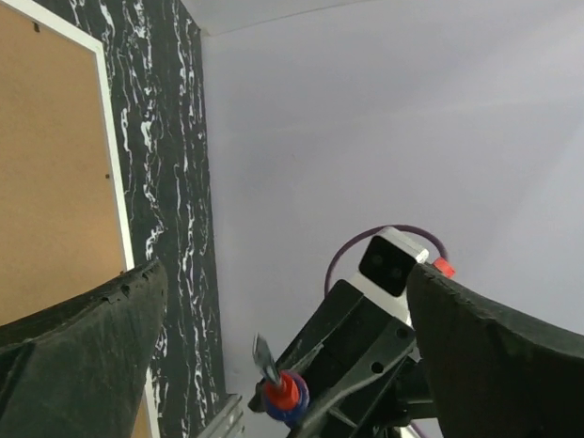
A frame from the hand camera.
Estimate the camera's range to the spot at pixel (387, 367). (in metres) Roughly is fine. The camera is 0.26 metres from the spot at pixel (387, 367).
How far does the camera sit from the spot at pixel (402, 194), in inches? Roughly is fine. Roughly 30 inches.
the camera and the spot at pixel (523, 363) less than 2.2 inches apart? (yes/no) no
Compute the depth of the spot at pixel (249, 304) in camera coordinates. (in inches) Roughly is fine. It's roughly 31 inches from the lens.
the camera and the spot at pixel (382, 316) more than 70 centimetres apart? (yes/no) no
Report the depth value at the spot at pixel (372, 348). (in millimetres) The spot at pixel (372, 348) sits about 271 millimetres away.
